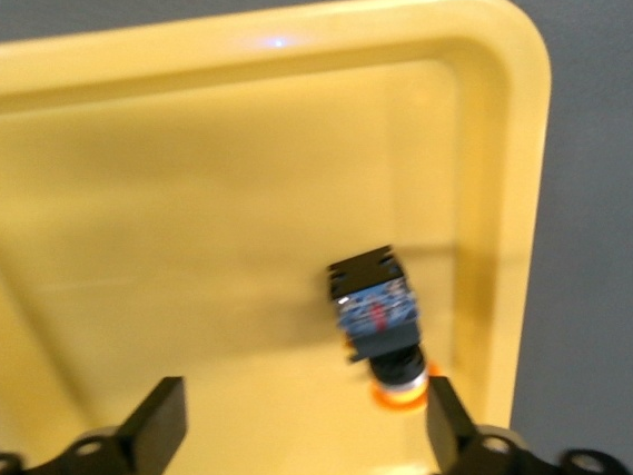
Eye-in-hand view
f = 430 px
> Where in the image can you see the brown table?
I can't tell, because I don't see any brown table.
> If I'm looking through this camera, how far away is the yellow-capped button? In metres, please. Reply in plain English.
Looks like 0.192 meters.
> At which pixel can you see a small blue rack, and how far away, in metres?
I can't see the small blue rack here.
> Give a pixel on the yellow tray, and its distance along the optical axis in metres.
(189, 174), 0.188 meters
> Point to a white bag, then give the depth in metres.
I can't spot any white bag.
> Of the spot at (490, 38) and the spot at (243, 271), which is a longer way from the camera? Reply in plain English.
It would be the spot at (243, 271).
